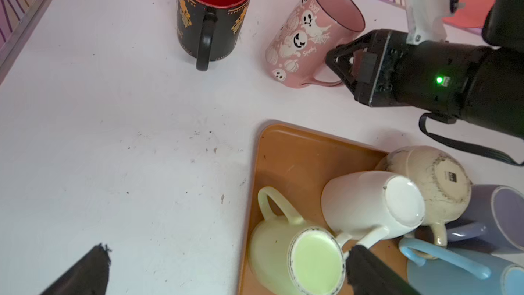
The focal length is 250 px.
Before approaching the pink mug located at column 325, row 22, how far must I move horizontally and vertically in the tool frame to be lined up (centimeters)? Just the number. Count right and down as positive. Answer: (11.8, -5.3)
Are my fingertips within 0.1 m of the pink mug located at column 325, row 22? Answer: No.
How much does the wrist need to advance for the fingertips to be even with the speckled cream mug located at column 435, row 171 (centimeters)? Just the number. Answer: 18.7
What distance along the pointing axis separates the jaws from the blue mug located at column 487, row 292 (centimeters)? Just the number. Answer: 9.5
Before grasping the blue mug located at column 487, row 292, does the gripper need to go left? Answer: No.
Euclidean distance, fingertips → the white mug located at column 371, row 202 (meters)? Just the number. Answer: 0.250
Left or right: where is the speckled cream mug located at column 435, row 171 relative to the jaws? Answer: right
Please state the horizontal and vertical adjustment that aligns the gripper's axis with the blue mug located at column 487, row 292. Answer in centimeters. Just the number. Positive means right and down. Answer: (27.9, 18.5)
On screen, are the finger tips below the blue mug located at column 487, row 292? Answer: No.
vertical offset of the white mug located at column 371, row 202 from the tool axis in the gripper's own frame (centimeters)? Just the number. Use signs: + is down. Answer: 11.6
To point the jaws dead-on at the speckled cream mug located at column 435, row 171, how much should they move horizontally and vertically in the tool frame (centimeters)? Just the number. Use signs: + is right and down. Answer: (26.3, 10.5)
